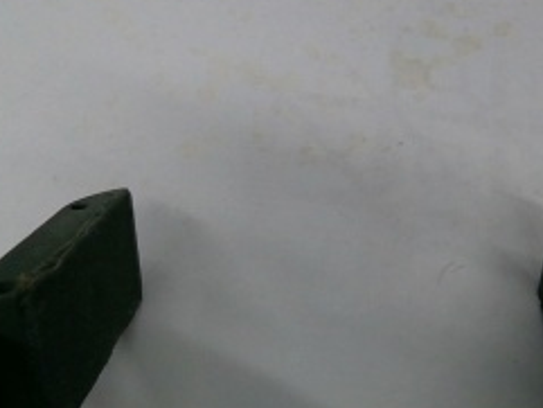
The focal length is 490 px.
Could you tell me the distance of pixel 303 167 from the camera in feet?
0.38

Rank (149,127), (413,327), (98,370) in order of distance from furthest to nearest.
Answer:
1. (149,127)
2. (413,327)
3. (98,370)

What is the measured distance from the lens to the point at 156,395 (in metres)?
0.10

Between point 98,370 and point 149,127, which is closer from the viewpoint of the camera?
point 98,370

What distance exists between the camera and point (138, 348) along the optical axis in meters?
0.10

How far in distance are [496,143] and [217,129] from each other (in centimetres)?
6.8

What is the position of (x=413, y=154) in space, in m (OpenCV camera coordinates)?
(0.034, -0.012, 0.115)

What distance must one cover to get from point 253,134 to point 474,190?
0.05 m

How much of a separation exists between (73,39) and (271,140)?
64 millimetres

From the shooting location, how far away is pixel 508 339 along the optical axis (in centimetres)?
9.6

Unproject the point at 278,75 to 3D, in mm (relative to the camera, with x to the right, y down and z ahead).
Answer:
(2, -33, 127)

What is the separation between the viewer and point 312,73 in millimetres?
127

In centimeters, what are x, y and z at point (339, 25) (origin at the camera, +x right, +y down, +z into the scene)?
(1.9, -4.9, 13.4)

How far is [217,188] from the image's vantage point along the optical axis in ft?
0.37

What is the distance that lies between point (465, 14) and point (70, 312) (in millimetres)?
125

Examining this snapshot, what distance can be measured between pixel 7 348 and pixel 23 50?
0.10 m

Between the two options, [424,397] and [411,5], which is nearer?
[424,397]

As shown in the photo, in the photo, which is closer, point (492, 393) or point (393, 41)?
point (492, 393)

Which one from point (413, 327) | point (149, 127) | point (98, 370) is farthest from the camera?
point (149, 127)

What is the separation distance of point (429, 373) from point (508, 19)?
100mm

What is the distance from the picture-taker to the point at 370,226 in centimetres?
10.8

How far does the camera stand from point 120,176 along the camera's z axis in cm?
11.6

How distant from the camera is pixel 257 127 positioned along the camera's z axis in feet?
0.40
